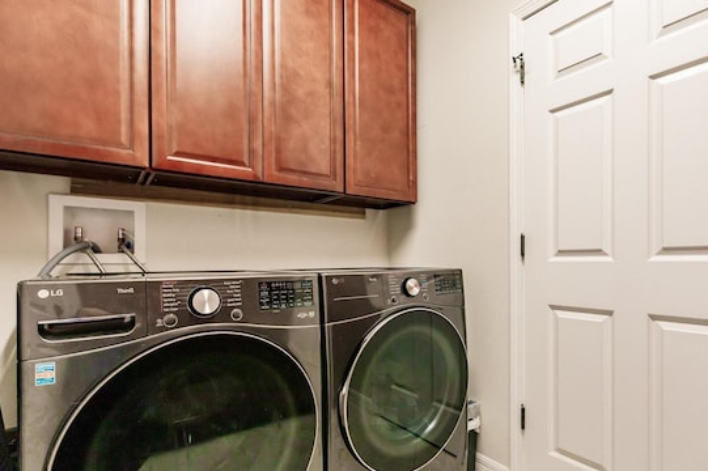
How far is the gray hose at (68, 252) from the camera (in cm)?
131.1
